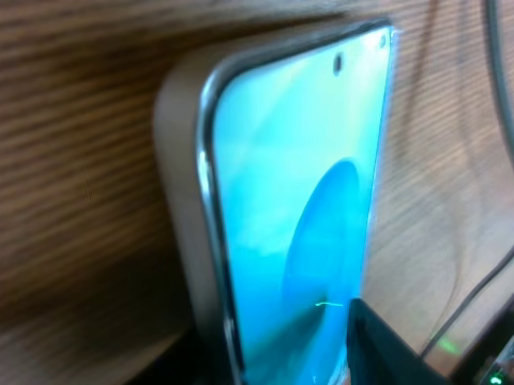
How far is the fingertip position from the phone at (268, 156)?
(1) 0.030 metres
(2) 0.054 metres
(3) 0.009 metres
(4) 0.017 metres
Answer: 2
